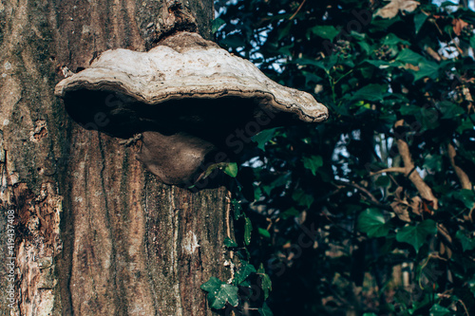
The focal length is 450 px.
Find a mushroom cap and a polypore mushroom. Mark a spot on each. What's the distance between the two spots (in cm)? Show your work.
Mushroom cap: at (188, 78), depth ≈ 44.6 cm
Polypore mushroom: at (180, 102), depth ≈ 44.7 cm
Offset in the image plane ≈ 2.6 cm
Depth offset = 44.7 - 44.6 = 0.1 cm
Distance = √(offset in the image plane² + depth offset²) = √(2.6² + 0.1²) = 2.6 cm
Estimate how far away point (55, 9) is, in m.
0.502
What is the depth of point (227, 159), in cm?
56.1
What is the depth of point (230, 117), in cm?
47.5
